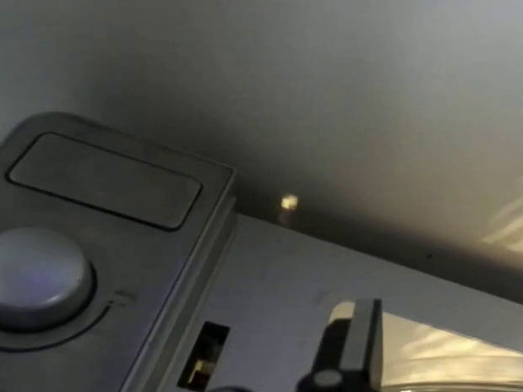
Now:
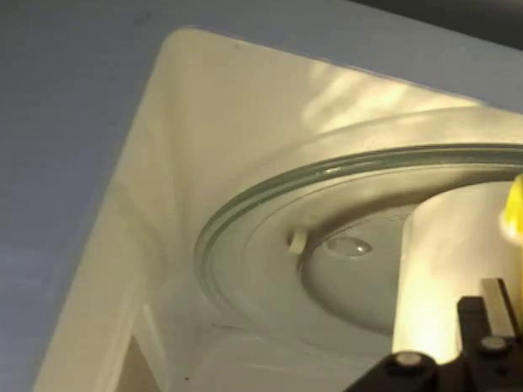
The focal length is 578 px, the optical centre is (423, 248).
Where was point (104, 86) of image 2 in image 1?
[299, 345]
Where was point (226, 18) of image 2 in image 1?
[367, 294]
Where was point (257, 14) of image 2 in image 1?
[386, 291]
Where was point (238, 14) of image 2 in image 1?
[375, 291]
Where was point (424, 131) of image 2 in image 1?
[483, 367]
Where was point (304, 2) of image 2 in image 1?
[414, 281]
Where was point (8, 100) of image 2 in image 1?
[247, 355]
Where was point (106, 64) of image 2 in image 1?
[300, 329]
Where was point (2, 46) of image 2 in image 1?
[243, 317]
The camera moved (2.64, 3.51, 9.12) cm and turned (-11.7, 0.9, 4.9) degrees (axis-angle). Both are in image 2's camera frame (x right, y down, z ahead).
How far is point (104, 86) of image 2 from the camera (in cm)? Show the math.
Same point in image 1: (299, 345)
Lens distortion: small
Without the rotation = (299, 345) rotated by (11.7, -0.9, -4.9) degrees = (295, 237)
Parallax in x = 295 − 104 = 191 px
Pixels from centre = 295 − 423 = -128 px
Depth = (focal length × move right − pixels from centre × move ahead) ÷ parallax = (578 × 2.64 − (-128) × 9.12) ÷ 191 = (1525.92 − (-1167.36)) ÷ 191 = 2693.28 ÷ 191 = 14.1 cm
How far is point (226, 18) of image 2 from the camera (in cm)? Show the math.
Same point in image 1: (367, 294)
Lens distortion: small
Without the rotation = (367, 294) rotated by (11.7, -0.9, -4.9) degrees = (357, 181)
Parallax in y = 181 − 18 = 163 px
Pixels from centre = 181 − 248 = -67 px
Depth = (focal length × move down − pixels from centre × move ahead) ÷ parallax = (578 × 3.51 − (-67) × 9.12) ÷ 163 = (2028.78 − (-611.04)) ÷ 163 = 2639.82 ÷ 163 = 16.2 cm
